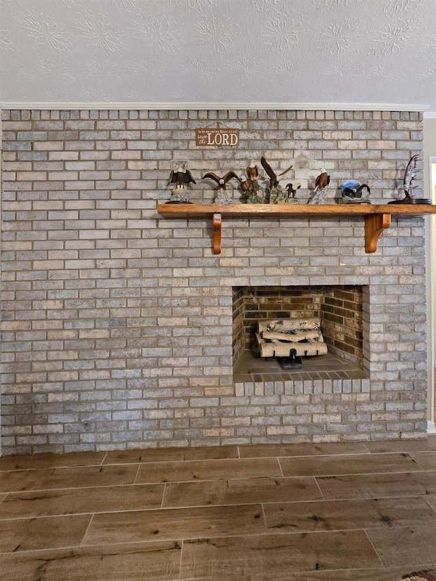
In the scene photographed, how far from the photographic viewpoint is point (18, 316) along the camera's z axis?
205 centimetres

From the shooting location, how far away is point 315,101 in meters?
2.04

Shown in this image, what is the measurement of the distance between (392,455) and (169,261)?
1.97m

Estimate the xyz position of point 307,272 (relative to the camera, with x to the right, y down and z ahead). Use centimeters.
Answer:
(64, -13, 213)

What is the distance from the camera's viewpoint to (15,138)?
204cm

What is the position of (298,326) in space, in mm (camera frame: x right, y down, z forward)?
(681, 305, 2531)

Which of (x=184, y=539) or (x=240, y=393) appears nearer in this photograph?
(x=184, y=539)

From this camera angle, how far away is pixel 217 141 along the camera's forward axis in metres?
2.07

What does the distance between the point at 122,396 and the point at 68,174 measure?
62.0 inches

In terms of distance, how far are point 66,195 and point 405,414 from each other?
9.34 ft

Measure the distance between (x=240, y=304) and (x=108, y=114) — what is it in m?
1.74

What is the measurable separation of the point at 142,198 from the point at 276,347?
149 centimetres

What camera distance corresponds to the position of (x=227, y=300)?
82.8 inches

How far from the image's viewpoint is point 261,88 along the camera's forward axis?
188cm

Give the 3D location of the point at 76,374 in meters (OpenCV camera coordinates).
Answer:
(-0.97, 0.58, 2.07)

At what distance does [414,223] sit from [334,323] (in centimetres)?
97

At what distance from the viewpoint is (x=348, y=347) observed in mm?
2422

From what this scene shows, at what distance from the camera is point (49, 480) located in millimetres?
1801

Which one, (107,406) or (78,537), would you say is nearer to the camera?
(78,537)

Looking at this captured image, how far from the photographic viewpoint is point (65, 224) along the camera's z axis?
6.79 ft
